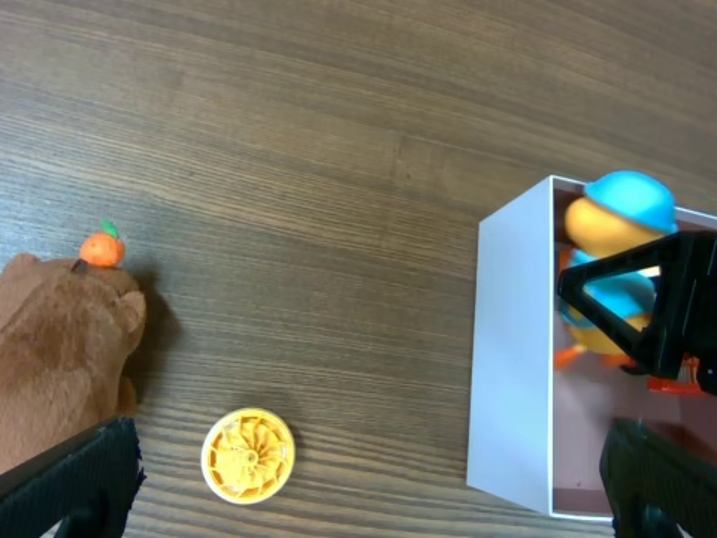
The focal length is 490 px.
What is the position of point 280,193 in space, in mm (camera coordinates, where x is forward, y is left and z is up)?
(341, 54, 52)

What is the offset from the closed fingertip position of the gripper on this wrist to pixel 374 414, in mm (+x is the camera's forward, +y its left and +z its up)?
(225, -8, -62)

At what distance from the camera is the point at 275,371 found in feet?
1.021

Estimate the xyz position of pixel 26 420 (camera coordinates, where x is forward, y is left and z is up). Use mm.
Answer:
(204, 138, -63)

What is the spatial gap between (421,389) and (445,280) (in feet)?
0.265

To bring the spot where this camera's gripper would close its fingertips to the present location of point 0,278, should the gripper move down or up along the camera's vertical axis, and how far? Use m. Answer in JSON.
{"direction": "up", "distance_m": 0.029}

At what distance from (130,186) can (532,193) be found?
0.257 metres

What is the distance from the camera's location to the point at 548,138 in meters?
0.413

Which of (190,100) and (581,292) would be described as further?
(190,100)

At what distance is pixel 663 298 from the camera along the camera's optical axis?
21.3 cm

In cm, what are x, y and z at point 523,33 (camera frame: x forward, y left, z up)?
(43.4, -15.0, 21.4)

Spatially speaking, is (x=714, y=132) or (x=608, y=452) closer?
(x=608, y=452)

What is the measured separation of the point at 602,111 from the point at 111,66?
1.331 ft

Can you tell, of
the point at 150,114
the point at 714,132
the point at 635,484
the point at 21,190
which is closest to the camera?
the point at 635,484

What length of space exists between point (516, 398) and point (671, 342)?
95 mm

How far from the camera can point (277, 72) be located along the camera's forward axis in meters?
0.363

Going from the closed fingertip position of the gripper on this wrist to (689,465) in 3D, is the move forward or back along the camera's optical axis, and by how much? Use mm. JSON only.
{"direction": "back", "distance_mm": 26}

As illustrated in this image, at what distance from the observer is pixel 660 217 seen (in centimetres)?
27.2

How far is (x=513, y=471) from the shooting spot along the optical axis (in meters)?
0.271

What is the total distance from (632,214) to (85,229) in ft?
1.075

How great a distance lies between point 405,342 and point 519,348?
3.22 inches

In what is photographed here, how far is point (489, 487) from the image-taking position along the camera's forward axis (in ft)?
0.963

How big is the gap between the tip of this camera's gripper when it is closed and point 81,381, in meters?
0.176

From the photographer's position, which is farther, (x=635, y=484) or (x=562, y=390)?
(x=562, y=390)

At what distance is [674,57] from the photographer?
479 mm

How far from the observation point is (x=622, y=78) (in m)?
0.453

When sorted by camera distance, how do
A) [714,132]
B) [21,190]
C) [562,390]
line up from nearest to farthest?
1. [21,190]
2. [562,390]
3. [714,132]
